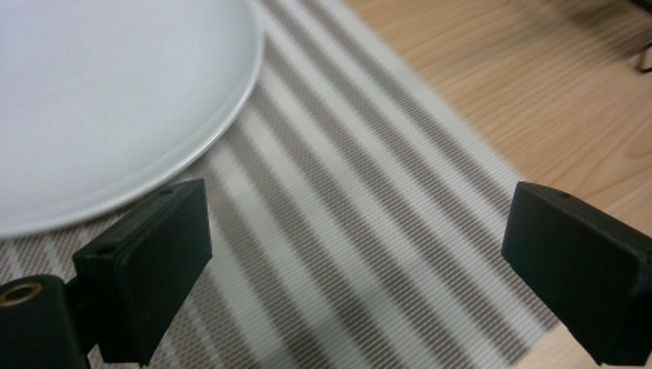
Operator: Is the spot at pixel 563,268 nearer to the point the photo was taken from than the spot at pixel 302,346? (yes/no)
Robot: Yes.
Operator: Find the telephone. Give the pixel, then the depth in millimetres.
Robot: Can't see any telephone.
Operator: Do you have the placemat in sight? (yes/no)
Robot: Yes.
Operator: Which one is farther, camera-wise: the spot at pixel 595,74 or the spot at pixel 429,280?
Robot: The spot at pixel 595,74.
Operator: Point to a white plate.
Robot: 116,99
